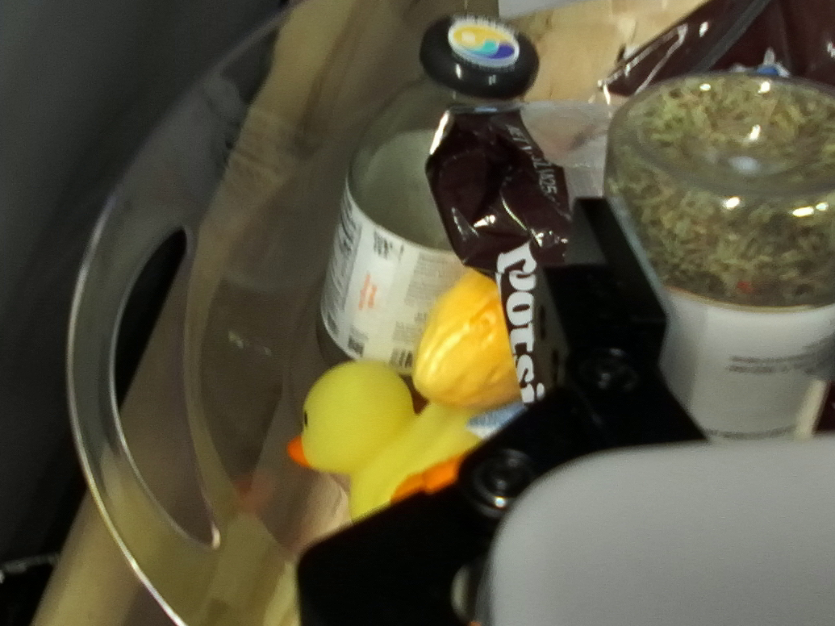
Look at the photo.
the black cap distance from lens ... 11.4 in.
depth of the herb jar at pixel 754,157 ... 5.2 in.
the black cap measured width ... 1.6 in.
